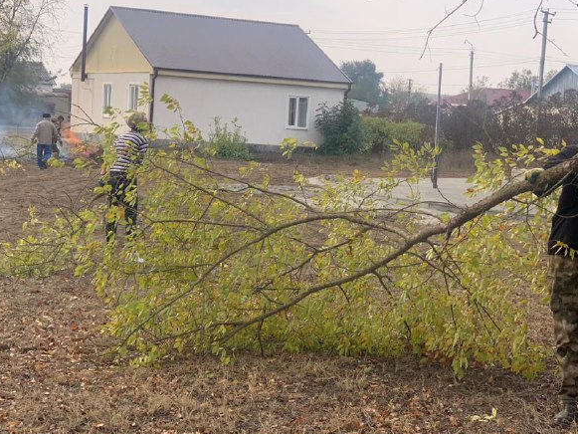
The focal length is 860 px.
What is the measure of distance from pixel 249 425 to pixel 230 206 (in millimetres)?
1624

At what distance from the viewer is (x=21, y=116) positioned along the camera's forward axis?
4032cm

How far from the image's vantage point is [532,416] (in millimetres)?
4684

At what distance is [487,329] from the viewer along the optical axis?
5.31 m

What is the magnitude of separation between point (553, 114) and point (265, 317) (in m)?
22.5

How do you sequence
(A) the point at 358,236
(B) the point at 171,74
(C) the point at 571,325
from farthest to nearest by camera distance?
(B) the point at 171,74
(A) the point at 358,236
(C) the point at 571,325

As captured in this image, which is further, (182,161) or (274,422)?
(182,161)

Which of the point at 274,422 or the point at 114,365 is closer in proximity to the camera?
the point at 274,422

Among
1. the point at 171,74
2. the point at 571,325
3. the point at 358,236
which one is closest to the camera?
the point at 571,325

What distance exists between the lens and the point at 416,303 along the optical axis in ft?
17.9

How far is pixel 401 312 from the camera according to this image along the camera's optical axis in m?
5.43

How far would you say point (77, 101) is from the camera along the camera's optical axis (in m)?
38.4

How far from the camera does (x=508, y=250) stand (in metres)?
5.22

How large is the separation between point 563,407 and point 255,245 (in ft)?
6.96

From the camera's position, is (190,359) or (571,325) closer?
(571,325)

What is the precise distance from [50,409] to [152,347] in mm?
953

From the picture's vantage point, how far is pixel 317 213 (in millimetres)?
5662

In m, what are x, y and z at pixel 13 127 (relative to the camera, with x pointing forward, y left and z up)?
(39.21, 12.50, 4.05)

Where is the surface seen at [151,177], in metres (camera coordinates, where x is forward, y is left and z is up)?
(5.73, 0.91, 0.26)

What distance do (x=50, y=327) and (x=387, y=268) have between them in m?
2.81

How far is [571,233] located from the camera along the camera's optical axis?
15.0 feet

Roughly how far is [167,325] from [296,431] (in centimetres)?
155

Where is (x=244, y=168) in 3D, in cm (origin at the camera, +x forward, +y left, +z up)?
(568, 30, 32)
